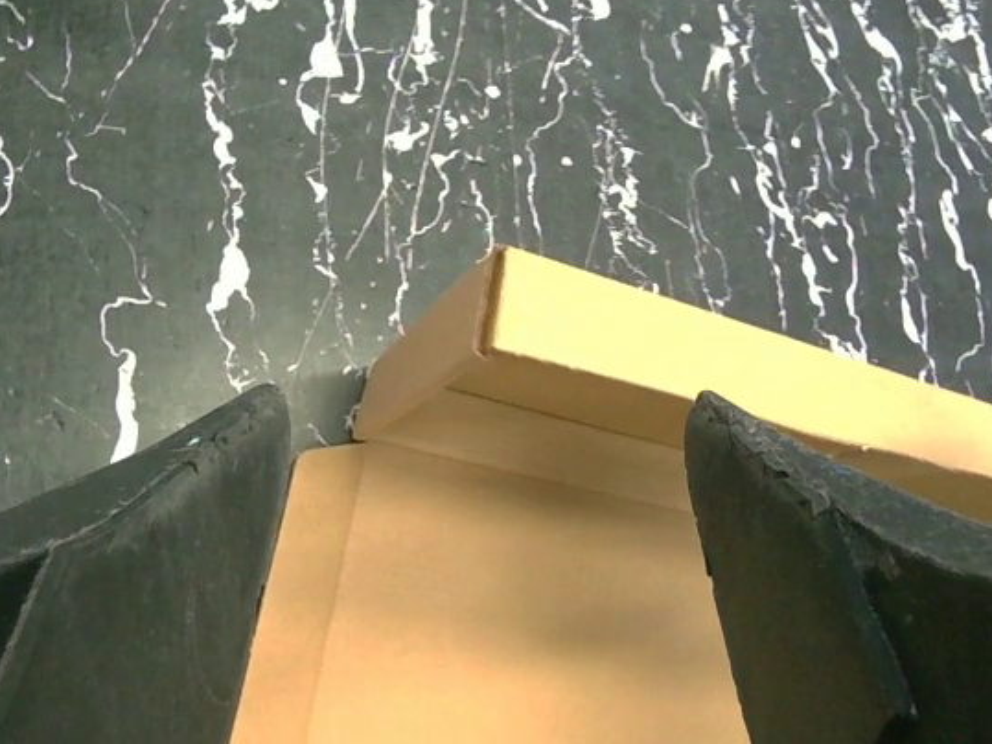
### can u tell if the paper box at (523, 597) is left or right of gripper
Easy: right.

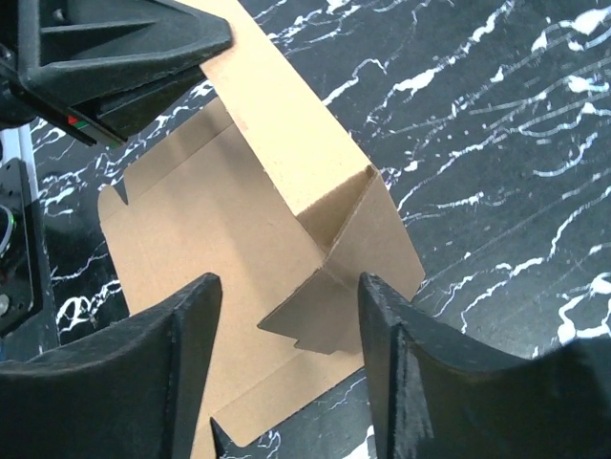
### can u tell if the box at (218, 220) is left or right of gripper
Easy: left.

